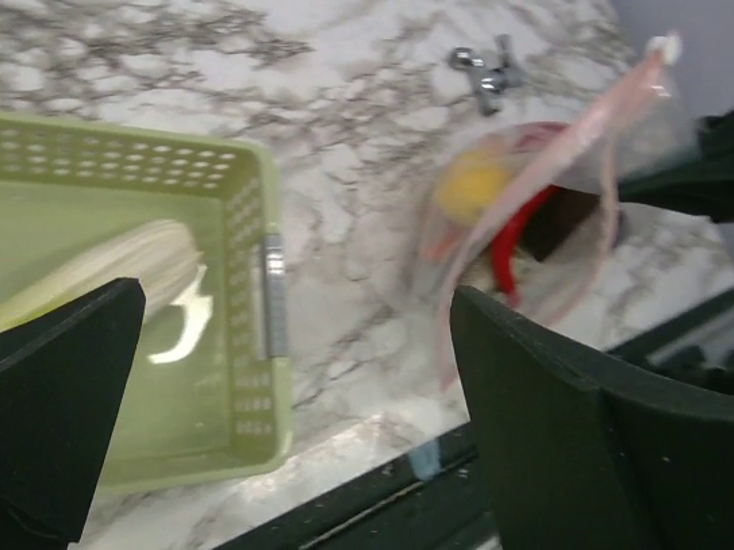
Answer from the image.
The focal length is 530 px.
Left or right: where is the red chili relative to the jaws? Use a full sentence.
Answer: From the hand's current position, the red chili is to the right.
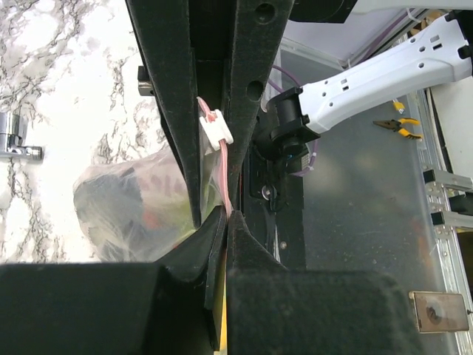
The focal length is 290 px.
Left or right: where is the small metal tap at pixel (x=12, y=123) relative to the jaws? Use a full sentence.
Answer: From the hand's current position, the small metal tap at pixel (x=12, y=123) is to the left.
